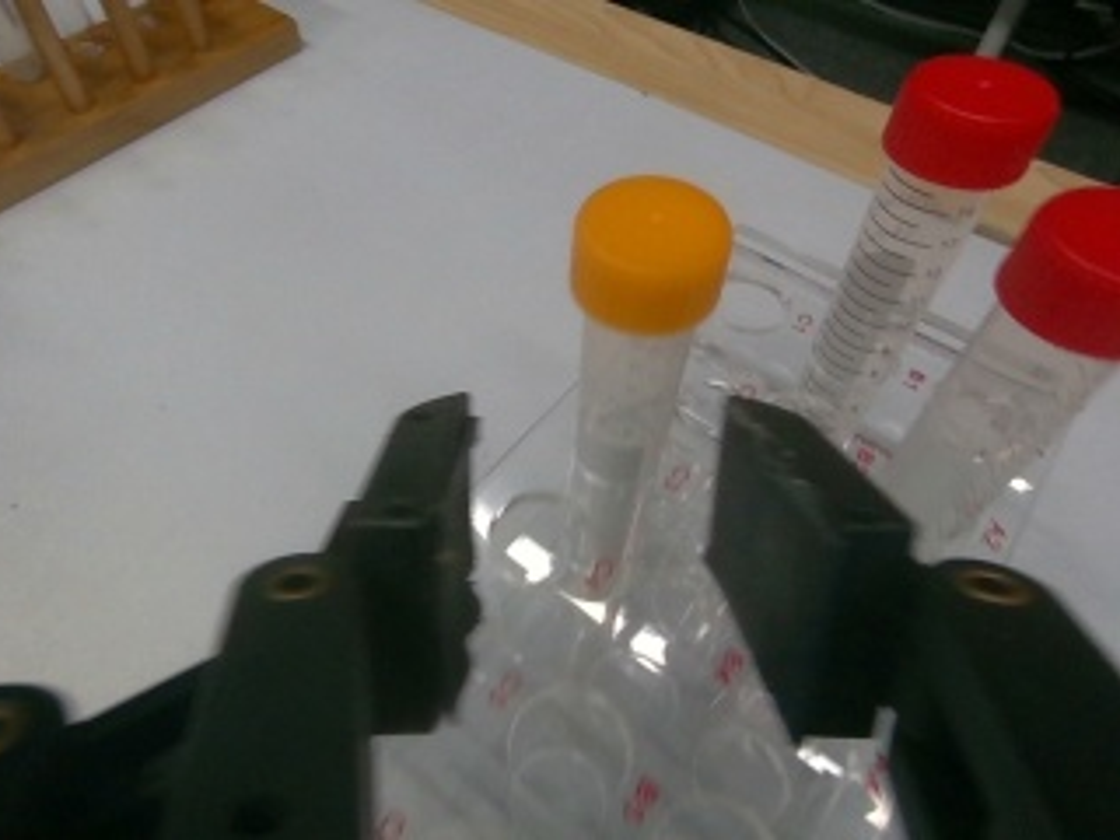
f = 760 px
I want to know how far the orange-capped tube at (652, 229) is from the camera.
0.098 metres
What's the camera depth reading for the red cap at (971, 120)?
0.105 metres
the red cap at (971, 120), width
0.020 metres
